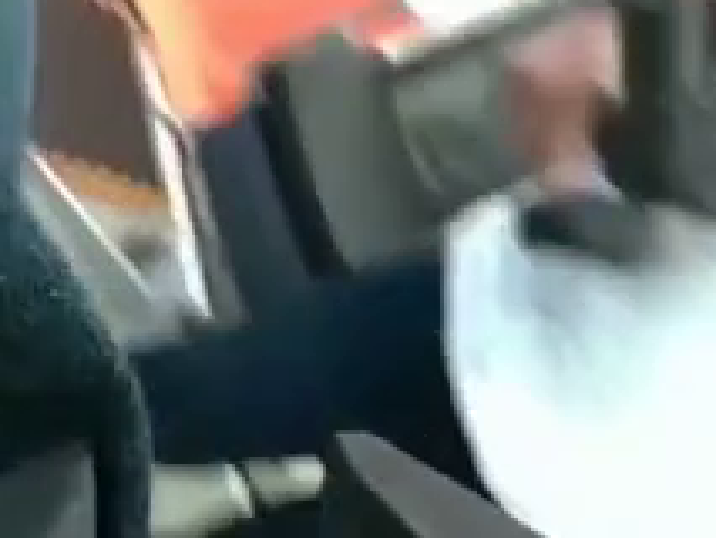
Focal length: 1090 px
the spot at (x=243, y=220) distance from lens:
143.5cm
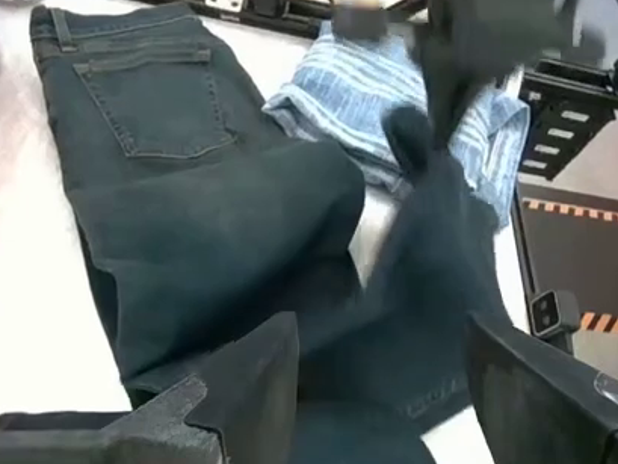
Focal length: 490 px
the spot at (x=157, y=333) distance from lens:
40.6cm
